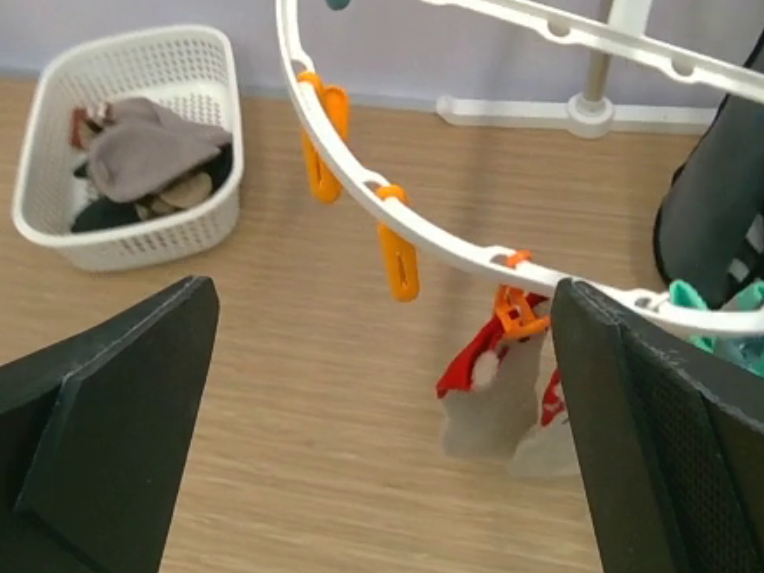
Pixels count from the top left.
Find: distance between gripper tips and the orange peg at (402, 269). 6.9 inches
